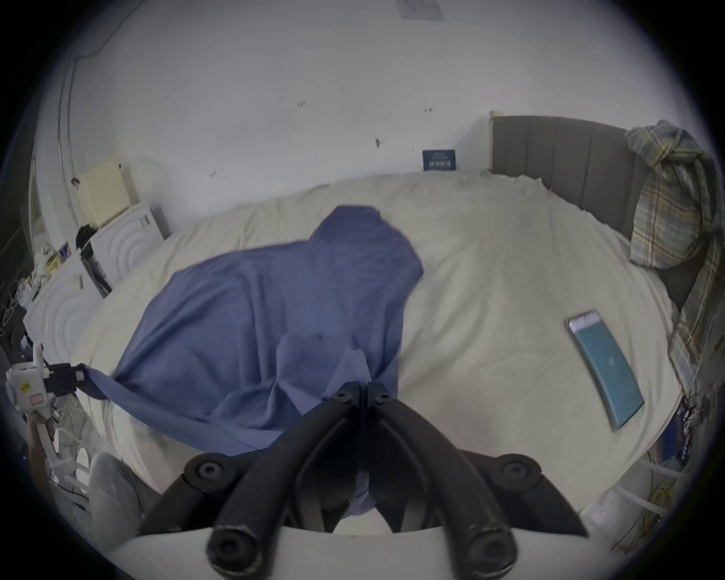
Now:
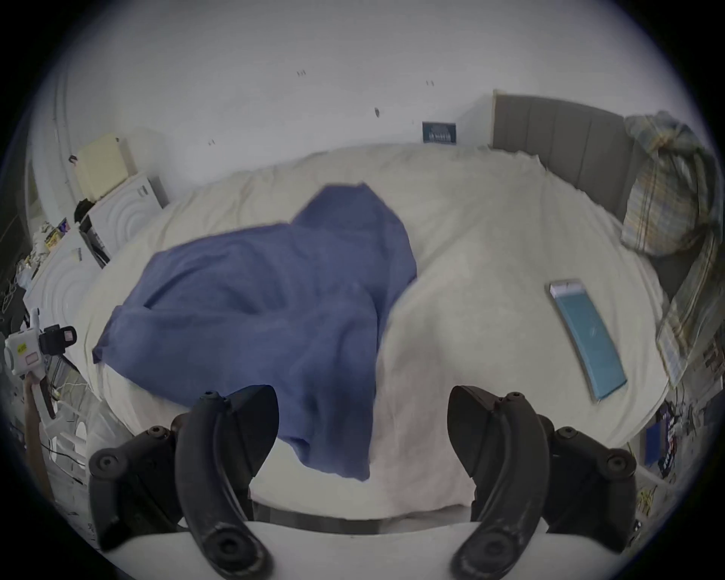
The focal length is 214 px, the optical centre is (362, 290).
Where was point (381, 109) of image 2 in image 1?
[382, 139]
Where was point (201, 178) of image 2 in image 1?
[204, 209]
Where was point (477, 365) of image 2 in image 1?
[505, 415]
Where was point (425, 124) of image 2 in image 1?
[425, 152]
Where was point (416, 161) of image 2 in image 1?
[421, 191]
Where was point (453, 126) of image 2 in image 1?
[453, 152]
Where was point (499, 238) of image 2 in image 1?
[515, 273]
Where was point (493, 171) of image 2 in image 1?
[499, 198]
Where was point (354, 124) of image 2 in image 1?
[354, 155]
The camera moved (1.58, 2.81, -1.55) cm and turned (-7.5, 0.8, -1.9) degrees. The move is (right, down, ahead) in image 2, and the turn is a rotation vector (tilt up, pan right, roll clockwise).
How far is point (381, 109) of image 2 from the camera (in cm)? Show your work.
Match in image 1: (382, 139)
Lens distortion: too large to triangulate
Depth ≈ 80.1 cm
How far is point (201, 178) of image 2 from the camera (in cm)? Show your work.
Match in image 1: (204, 209)
Lens distortion: too large to triangulate
Depth ≈ 103.0 cm
